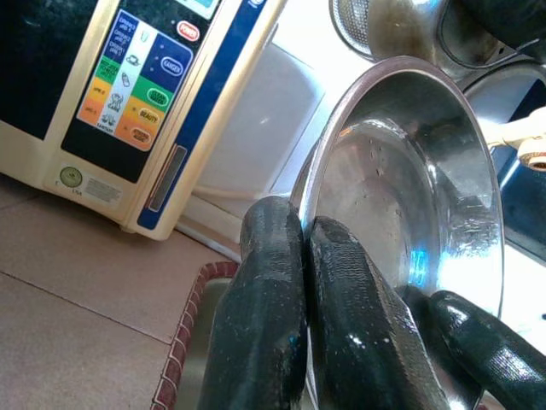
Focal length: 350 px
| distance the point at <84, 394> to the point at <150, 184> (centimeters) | 18 |
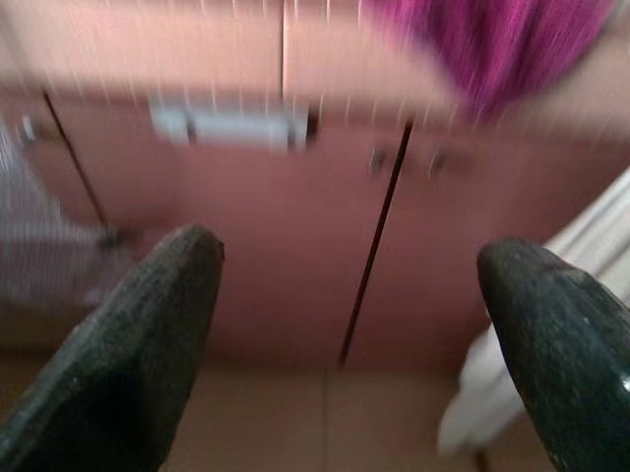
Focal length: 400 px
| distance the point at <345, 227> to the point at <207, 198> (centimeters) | 17 |
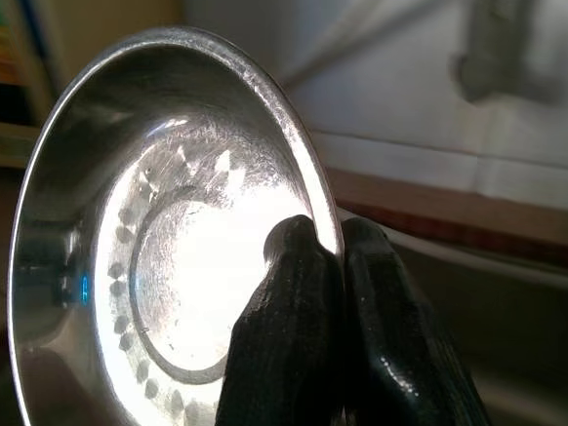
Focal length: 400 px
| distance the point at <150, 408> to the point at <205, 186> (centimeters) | 9 |
